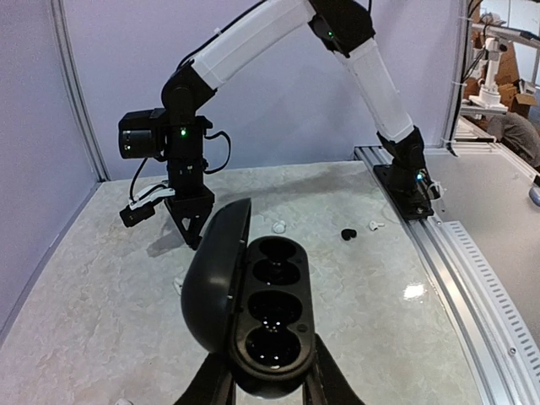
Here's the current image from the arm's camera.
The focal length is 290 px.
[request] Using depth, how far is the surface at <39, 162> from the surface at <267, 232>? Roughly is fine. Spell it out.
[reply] five hundred thirty-four millimetres
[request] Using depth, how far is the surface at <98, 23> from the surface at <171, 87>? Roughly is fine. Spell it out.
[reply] four hundred forty-eight millimetres
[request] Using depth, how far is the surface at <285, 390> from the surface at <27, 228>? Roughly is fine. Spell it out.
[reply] six hundred thirty-nine millimetres
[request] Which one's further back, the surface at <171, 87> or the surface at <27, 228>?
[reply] the surface at <27, 228>
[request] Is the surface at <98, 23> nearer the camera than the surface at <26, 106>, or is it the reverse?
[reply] the surface at <26, 106>
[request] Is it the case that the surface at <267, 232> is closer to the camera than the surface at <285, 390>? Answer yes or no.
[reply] no
